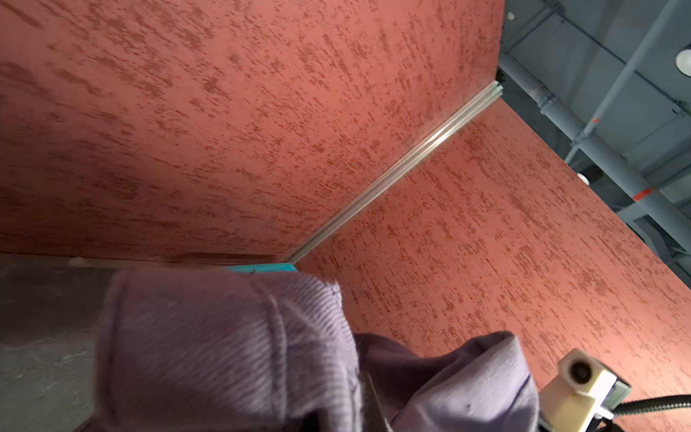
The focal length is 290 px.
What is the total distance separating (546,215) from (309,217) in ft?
2.207

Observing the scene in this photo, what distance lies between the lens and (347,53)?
0.507 metres

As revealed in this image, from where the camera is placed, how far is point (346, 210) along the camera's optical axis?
1.009 m

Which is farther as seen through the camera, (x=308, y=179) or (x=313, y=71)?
(x=308, y=179)

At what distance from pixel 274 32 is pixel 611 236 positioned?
0.858 m

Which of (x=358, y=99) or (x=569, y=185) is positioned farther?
(x=569, y=185)

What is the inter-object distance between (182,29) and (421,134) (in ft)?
2.258

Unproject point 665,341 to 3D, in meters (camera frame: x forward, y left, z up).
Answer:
(0.637, -0.712, -0.262)

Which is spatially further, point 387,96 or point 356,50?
point 387,96

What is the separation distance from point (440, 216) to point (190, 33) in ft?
2.467

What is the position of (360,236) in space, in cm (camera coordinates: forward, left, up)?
(99.9, -5.2, -6.7)

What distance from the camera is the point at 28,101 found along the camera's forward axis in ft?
1.110

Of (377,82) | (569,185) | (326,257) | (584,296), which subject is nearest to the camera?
(377,82)

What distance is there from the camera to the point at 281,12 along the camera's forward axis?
402 mm

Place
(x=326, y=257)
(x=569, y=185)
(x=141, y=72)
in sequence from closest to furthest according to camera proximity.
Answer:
(x=141, y=72), (x=569, y=185), (x=326, y=257)

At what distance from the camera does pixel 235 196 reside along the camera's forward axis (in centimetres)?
65.8

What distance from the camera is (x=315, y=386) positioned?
0.261ft

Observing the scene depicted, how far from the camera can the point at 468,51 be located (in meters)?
0.676

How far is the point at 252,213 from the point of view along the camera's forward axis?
2.448ft

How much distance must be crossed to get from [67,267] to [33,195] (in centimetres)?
16.5

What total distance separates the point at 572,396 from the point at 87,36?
0.625 m

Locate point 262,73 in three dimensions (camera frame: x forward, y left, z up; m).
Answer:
(0.457, 0.132, 0.209)

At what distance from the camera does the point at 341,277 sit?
1006mm
